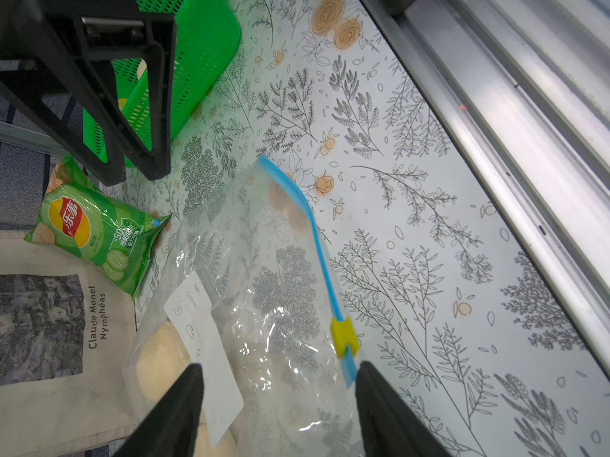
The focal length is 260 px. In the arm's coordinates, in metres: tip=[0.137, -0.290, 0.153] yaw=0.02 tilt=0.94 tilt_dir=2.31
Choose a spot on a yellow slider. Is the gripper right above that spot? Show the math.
Yellow slider: at (344, 336)
Where the gripper would land: (399, 324)
Error right in the picture ≈ -0.045 m
Error up in the picture ≈ -0.013 m
Picture right, in the arm's axes = (cos(yaw), sin(yaw)) = (cos(0.02), sin(0.02)) = (1.000, 0.020)
Picture up, in the arm's axes = (-sin(yaw), cos(yaw)) = (-0.020, 1.000)
Move = error right × picture right + error up × picture up = -0.045 × (1.000, 0.020) + (-0.013) × (-0.020, 1.000) = (-0.045, -0.014) m
New position = tip + move = (0.137, -0.290) + (-0.045, -0.014) = (0.092, -0.304) m
Distance to move = √((-0.045)² + (-0.014)²) = 0.047 m
Lined up (within 0.02 m)? 0.047 ≥ 0.02, so no
